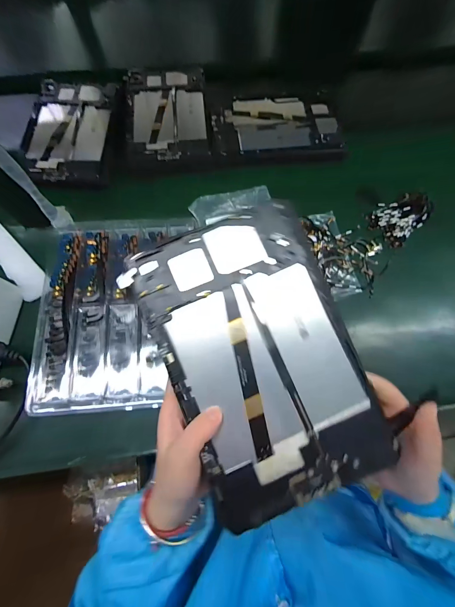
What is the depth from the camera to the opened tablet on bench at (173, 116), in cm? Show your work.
Edge pixels: (168, 71), (168, 162)
True size parallel to the image plane ≈ 17.0 cm
Apparent size = 162 - 71 = 91 px
Focal length ≈ 270 px
Distance from the camera = focal length × true size / apparent size = 270 × 17.0 / 91 = 50.4 cm
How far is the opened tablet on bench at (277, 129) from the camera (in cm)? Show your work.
Edge pixels: (210, 131), (339, 124)
True size parallel to the image plane ≈ 23.7 cm
Apparent size = √((339 - 210)² + (131 - 124)²) = 129 px
Distance from the camera = focal length × true size / apparent size = 270 × 23.7 / 129 = 49.6 cm
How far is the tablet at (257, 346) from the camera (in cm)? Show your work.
Edge pixels: (193, 229), (311, 497)
True size parallel to the image plane ≈ 24.5 cm
Apparent size = √((311 - 193)² + (497 - 229)²) = 293 px
Distance from the camera = focal length × true size / apparent size = 270 × 24.5 / 293 = 22.6 cm
